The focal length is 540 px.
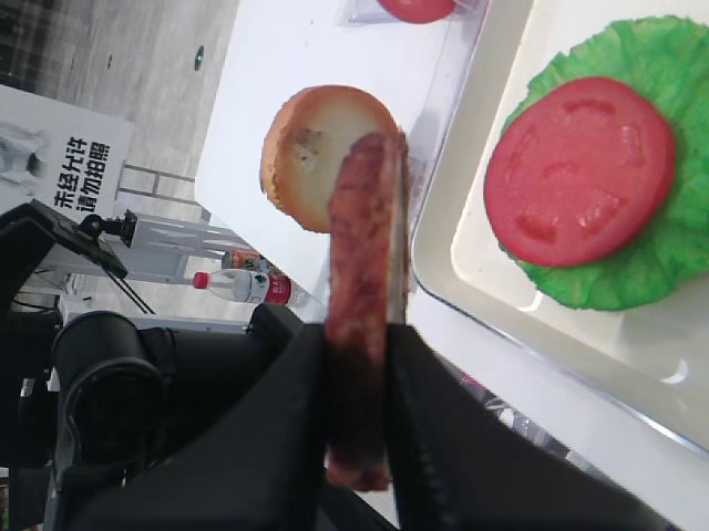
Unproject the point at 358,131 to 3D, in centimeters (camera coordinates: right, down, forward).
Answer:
(0.0, -7.5, 34.3)

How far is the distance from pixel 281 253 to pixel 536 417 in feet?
0.985

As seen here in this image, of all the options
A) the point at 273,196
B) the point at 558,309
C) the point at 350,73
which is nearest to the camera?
the point at 558,309

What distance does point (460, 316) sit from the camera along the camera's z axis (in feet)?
1.030

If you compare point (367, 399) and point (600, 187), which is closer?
point (367, 399)

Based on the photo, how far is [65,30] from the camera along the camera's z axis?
17.561ft

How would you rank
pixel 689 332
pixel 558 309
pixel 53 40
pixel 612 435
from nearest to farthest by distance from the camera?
1. pixel 689 332
2. pixel 612 435
3. pixel 558 309
4. pixel 53 40

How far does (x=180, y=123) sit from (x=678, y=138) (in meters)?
3.549

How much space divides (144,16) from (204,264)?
387.5 centimetres

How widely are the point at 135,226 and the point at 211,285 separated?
23.9 cm

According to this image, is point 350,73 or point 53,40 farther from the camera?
point 53,40

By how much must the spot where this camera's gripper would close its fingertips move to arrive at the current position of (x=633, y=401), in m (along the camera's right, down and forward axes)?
(0.110, 0.036, 0.094)

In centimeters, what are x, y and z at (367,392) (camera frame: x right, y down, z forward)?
(0.2, 2.8, 10.6)

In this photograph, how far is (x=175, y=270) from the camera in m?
1.487

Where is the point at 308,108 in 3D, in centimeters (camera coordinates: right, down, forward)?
(-2.9, -8.3, 32.3)

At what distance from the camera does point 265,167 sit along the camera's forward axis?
1.063 ft

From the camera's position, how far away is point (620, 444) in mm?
234

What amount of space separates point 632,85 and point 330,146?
17.0cm

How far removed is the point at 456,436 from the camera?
0.243ft

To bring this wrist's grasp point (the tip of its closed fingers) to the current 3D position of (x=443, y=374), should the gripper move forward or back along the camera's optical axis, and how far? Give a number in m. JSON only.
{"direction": "back", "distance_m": 0.028}

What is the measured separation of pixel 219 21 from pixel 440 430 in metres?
3.446

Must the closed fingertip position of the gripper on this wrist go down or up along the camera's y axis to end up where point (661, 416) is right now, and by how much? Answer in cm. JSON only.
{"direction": "down", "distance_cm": 3.9}

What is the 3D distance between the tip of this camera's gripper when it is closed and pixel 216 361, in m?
0.327

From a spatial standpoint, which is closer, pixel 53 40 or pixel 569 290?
pixel 569 290

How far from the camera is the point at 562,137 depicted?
9.49 inches

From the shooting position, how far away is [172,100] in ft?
11.942

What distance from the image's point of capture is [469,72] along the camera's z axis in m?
0.304
